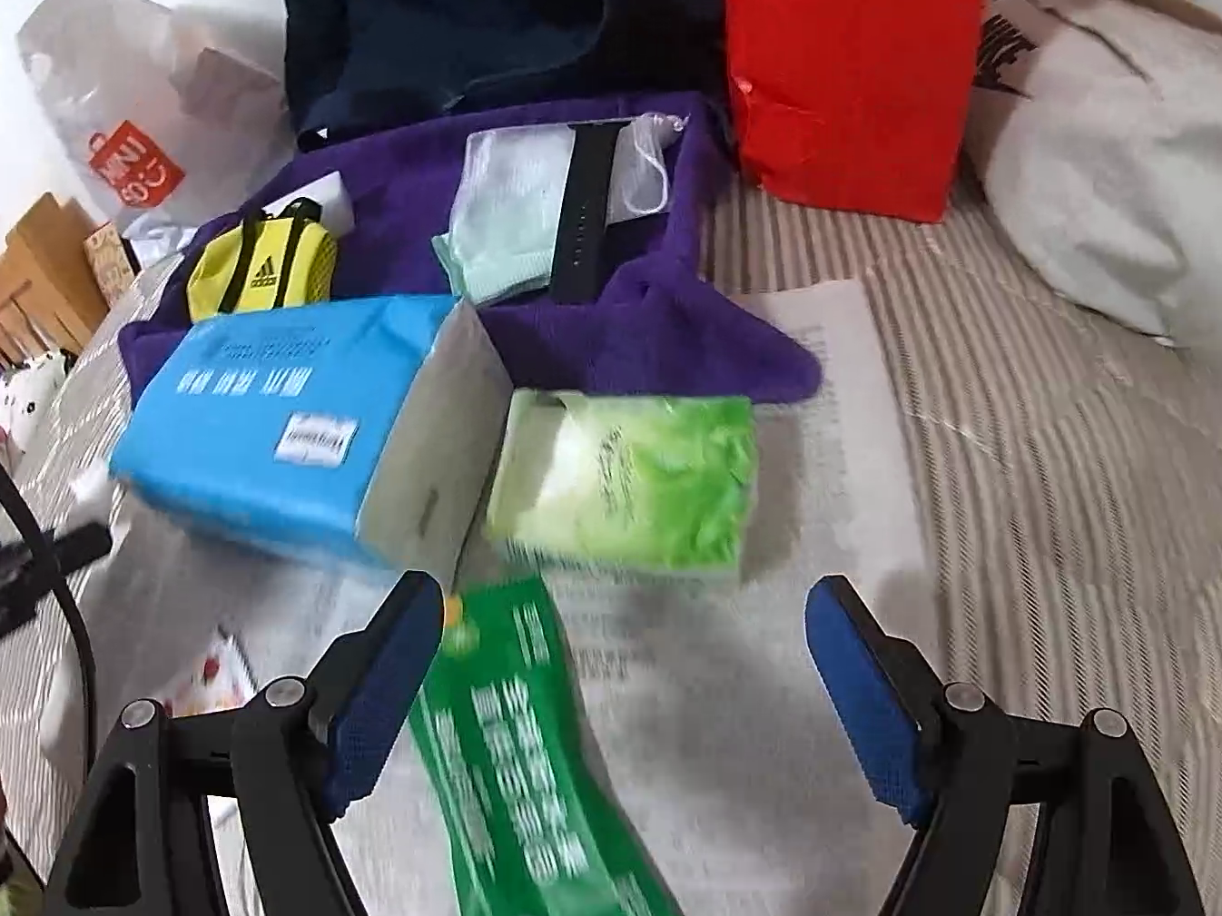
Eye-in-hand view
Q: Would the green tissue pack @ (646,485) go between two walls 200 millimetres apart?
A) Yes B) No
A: A
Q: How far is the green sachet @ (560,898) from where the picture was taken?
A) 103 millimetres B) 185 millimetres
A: A
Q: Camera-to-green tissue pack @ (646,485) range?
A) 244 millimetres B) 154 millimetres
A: B
